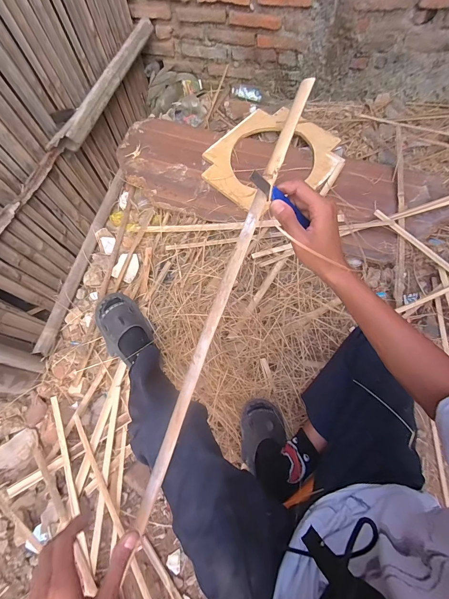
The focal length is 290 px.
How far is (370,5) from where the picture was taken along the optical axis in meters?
1.03

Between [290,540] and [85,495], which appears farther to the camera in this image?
[85,495]

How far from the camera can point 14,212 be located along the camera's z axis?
796 mm

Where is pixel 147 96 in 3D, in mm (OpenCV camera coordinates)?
(-356, -934, 1341)

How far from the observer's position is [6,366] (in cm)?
81.8

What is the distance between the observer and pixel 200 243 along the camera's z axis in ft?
3.44

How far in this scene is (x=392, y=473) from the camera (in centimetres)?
57.3

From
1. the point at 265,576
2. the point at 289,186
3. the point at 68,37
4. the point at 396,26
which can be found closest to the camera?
the point at 289,186

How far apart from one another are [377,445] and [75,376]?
84.4cm

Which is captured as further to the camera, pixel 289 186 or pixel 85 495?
pixel 85 495

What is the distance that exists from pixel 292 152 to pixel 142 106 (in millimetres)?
736

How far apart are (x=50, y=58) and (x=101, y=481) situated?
1.20m

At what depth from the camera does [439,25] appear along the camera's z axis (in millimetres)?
1066

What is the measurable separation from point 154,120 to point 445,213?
4.012ft

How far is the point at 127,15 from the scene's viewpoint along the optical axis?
3.673 ft

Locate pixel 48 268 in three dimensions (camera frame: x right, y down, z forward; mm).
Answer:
(-580, -101, 960)

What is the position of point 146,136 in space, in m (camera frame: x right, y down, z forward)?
(-0.332, -0.691, 1.234)

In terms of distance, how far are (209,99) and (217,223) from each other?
702 mm

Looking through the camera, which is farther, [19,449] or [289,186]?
[19,449]

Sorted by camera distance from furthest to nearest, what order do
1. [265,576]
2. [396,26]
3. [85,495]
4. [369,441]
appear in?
[396,26] > [85,495] > [369,441] > [265,576]

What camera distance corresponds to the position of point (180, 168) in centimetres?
118.6

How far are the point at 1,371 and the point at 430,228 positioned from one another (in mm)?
1408
